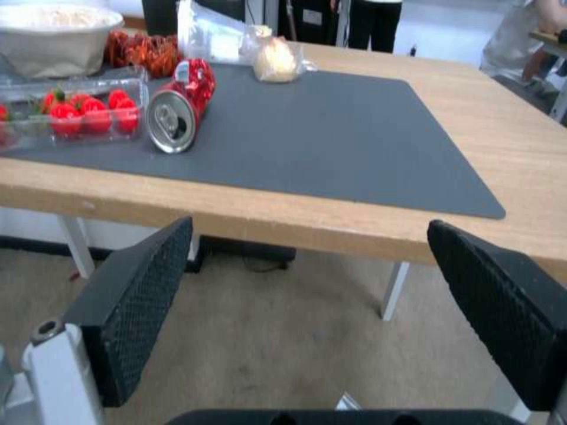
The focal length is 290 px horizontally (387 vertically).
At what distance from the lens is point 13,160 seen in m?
0.294

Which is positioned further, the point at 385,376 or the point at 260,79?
the point at 385,376

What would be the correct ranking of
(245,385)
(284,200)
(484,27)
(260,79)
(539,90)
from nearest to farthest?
(284,200)
(260,79)
(245,385)
(539,90)
(484,27)

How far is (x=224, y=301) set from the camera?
3.644 ft

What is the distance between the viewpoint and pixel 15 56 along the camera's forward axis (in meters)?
0.402

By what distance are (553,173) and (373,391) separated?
2.455 ft

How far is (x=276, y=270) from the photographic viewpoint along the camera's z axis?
4.073ft

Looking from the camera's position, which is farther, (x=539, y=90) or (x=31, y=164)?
(x=539, y=90)

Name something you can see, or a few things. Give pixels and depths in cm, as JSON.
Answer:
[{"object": "table", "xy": [514, 142], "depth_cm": 40.4}]

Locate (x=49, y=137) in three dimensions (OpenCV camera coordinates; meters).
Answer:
(-0.252, -0.062, 0.301)

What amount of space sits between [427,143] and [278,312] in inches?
32.65

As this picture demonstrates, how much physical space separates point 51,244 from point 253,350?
92.3 centimetres

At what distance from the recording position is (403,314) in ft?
3.757

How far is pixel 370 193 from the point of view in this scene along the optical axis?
290mm

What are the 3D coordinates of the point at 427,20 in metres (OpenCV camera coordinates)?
(1.268, -1.303, 2.523)

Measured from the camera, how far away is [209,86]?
1.224ft

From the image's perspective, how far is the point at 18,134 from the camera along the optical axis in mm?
283

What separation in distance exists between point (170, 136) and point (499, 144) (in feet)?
1.422
